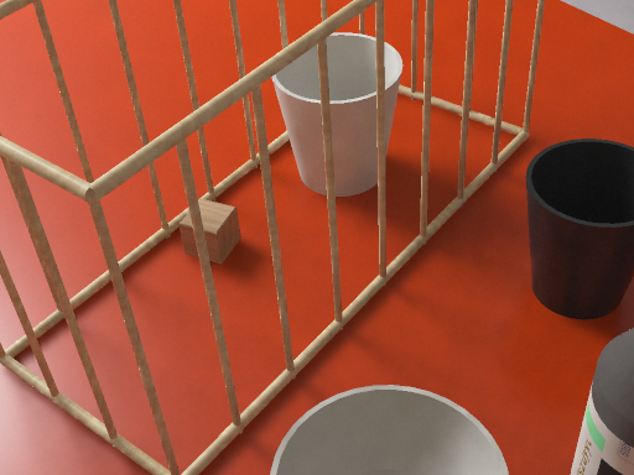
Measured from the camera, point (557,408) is 20 inches away.
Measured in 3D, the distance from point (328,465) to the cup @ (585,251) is 7 inches.
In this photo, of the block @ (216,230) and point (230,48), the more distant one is point (230,48).
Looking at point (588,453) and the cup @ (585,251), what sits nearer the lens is point (588,453).
